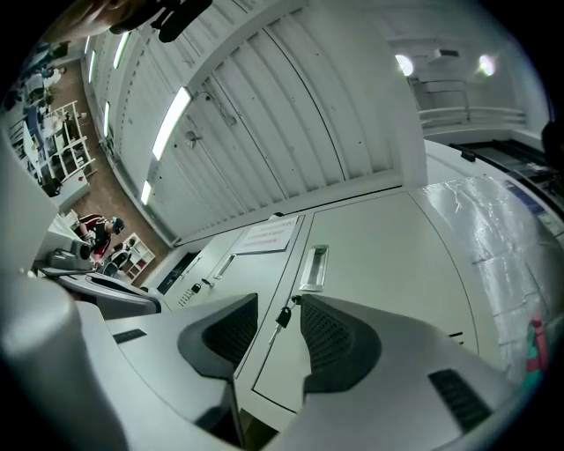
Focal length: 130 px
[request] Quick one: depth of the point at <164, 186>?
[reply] Estimated at 2.43 m.
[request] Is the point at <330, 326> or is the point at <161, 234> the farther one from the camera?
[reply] The point at <161, 234> is farther.
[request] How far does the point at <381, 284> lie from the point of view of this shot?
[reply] That's 0.15 m.
